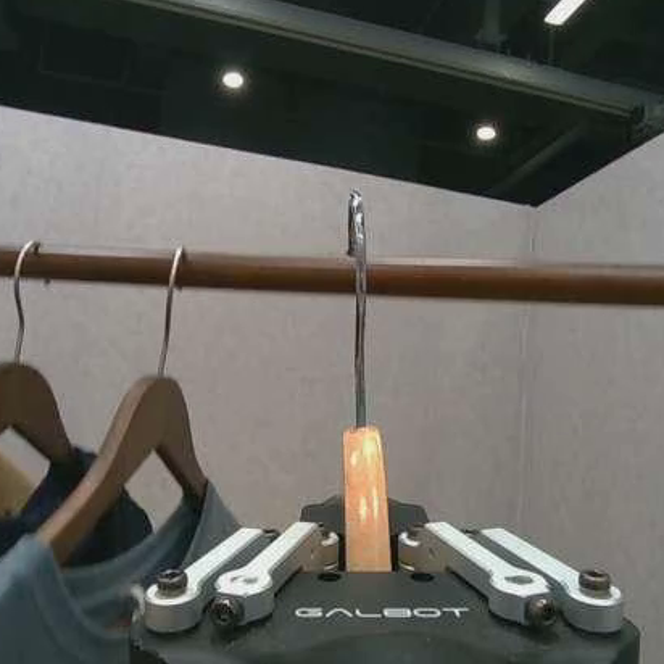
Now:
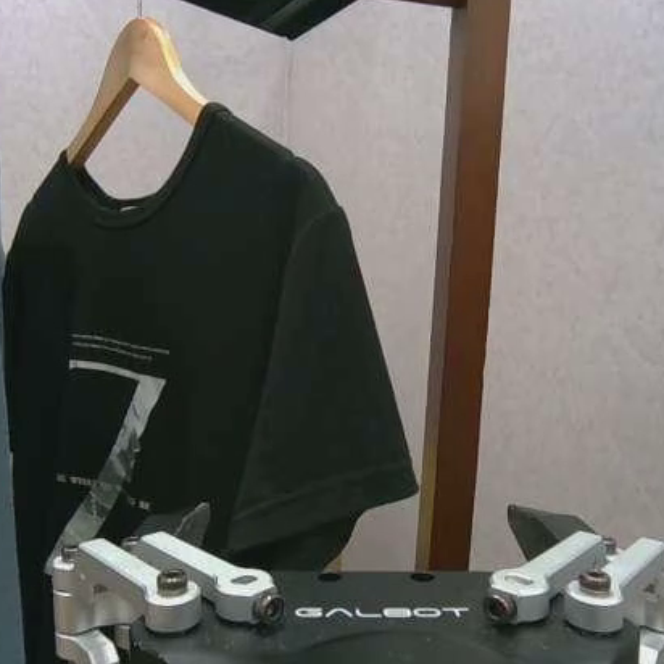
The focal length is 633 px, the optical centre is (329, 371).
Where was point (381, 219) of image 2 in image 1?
[646, 402]
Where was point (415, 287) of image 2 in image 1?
out of view
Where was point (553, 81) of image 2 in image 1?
out of view
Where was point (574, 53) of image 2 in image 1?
out of view
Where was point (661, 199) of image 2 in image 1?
out of view
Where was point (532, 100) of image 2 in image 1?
out of view
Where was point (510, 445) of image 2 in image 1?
out of view
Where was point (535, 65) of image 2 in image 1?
out of view
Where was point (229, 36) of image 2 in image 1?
[471, 212]
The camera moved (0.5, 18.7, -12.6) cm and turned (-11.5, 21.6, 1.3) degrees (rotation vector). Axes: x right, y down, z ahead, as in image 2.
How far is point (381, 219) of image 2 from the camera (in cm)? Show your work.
Match in image 1: (646, 402)
Lens distortion: small
Without the rotation = (646, 402) rotated by (11.5, -21.6, -1.3) degrees = (385, 272)
Disparity in y = 272 − 219 = 53 px
Pixels from centre = 272 − 371 = -99 px
Depth = (focal length × move down − pixels from centre × move ahead) / disparity = (633 × 18.7 − (-99) × (-12.6)) / 53 = (11837.1 − 1247.4) / 53 = 10589.7 / 53 = 199.8 cm
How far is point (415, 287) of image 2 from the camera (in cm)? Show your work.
Match in image 1: out of view, so can't triangulate
Estimated depth ≈ 184.9 cm
